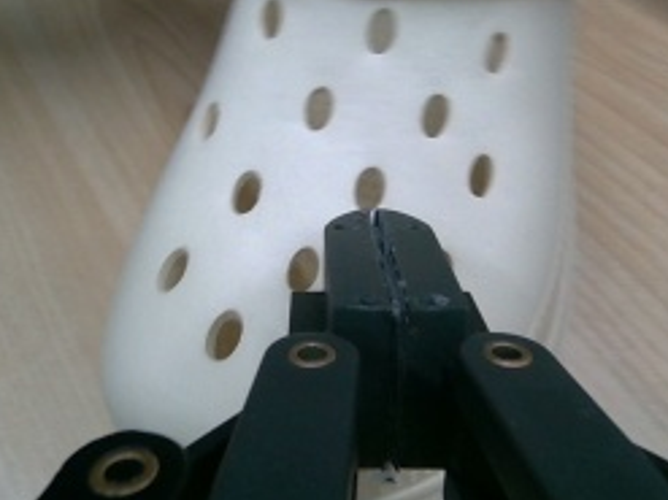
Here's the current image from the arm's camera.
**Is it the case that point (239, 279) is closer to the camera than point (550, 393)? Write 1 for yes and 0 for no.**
0

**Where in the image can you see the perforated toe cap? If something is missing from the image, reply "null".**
(363, 133)

